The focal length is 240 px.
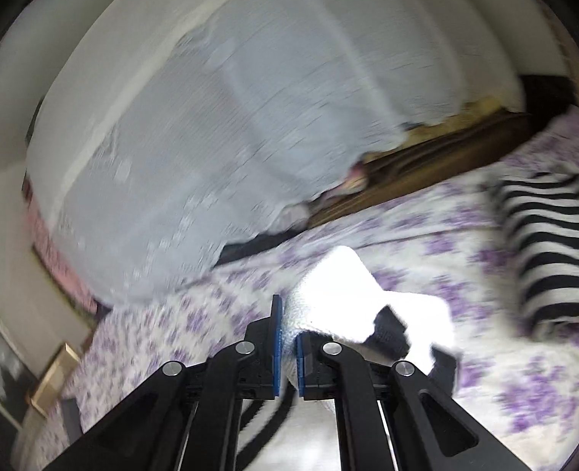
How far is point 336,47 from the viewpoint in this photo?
1.156 ft

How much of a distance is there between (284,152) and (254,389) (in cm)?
49.3

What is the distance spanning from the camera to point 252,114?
470 mm

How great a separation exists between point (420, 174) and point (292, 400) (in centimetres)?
49.4

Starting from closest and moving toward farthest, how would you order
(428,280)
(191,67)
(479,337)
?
(479,337), (428,280), (191,67)

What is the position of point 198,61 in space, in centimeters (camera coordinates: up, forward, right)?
(43.0, 42.8, -22.1)

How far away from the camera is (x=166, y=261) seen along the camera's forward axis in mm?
713

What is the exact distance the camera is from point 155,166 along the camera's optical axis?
57.3 cm

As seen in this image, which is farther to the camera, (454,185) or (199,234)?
(199,234)

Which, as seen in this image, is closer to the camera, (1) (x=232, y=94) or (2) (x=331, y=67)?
(2) (x=331, y=67)

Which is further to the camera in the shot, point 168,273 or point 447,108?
point 168,273

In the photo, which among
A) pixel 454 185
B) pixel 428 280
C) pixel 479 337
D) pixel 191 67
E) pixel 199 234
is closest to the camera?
pixel 479 337

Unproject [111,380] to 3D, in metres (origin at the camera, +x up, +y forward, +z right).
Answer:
(-0.431, 0.452, -0.538)

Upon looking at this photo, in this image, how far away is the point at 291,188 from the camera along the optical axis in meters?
0.540

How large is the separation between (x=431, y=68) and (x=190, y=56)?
0.560 meters

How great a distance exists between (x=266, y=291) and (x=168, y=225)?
0.424 metres

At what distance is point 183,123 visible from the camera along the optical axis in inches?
20.16

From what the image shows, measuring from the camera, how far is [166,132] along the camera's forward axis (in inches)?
20.74

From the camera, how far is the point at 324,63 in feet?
1.236

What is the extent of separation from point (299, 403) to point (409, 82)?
22.57 inches

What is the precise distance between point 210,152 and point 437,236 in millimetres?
524

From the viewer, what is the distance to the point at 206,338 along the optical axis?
1.403 ft

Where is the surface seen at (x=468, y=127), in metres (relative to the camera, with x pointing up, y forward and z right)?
(0.256, 0.387, 0.420)
